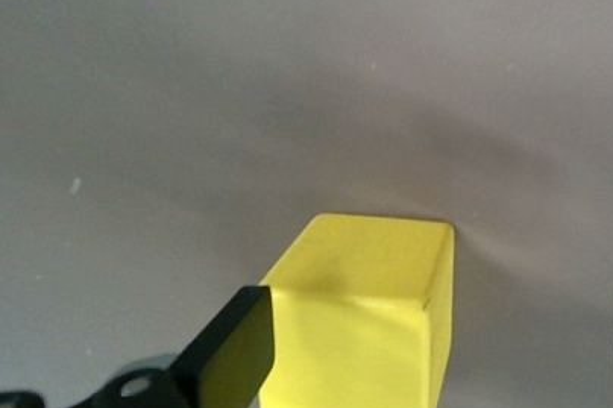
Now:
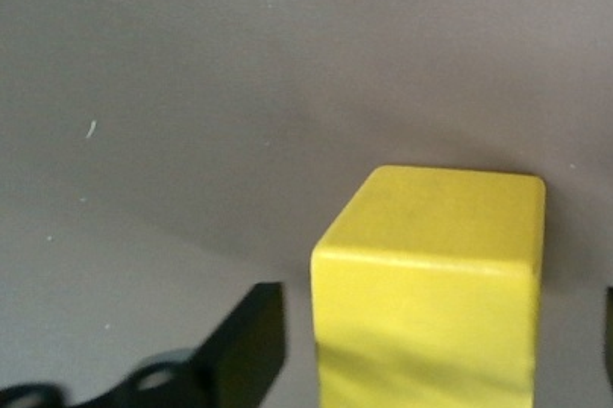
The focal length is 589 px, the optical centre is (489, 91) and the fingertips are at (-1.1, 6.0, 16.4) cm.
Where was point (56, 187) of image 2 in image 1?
[45, 234]
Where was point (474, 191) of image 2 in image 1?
[391, 238]
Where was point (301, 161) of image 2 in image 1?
[253, 210]
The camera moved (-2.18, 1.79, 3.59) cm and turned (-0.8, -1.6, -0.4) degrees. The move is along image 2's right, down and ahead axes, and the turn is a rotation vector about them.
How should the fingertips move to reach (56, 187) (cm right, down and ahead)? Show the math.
Same point in image 1: (45, 234)
Lens distortion: small
With the camera's turn undone = (45, 234) rotated by (0.8, 1.6, 0.4) degrees = (71, 220)
Shift in y = 220 - 187 = 33 px
Pixels from centre = 220 - 91 = 129 px
Depth = (focal length × move down - pixels from centre × move ahead) / shift = (589 × 1.79 - 129 × 3.59) / 33 = (1054.31 - 463.11) / 33 = 591.2 / 33 = 17.9 cm
Right of the camera = (x - centre x) × depth / focal length = (56 - 489) × 17.9 / 589 = -13.2 cm
Down from the camera = (y - centre y) × depth / focal length = (187 - 91) × 17.9 / 589 = 2.9 cm
Offset = (right, down, depth) - fingertips = (-13.2, 2.9, 17.9) - (-1.1, 6.0, 16.4) = (-12.1, -3.1, 1.5) cm
If I closed now, would that point be between the fingertips? no
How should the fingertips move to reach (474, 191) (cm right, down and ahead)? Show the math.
Same point in image 1: (391, 238)
Lens distortion: small
With the camera's turn undone = (391, 238) rotated by (0.8, 1.6, 0.4) degrees = (407, 228)
Shift in x = 407 - 474 = -67 px
Pixels from centre = 407 - 489 = -82 px
Depth = (focal length × move right - pixels from centre × move ahead) / shift = (589 × (-2.18) - (-82) × 3.59) / (-67) = (-1284.02 - (-294.38)) / (-67) = -989.64 / (-67) = 14.8 cm
Right of the camera = (x - centre x) × depth / focal length = (474 - 489) × 14.8 / 589 = -0.4 cm
Down from the camera = (y - centre y) × depth / focal length = (191 - 91) × 14.8 / 589 = 2.5 cm
Offset = (right, down, depth) - fingertips = (-0.4, 2.5, 14.8) - (-1.1, 6.0, 16.4) = (0.7, -3.5, -1.6) cm
If I closed now, would that point be between the fingertips? no
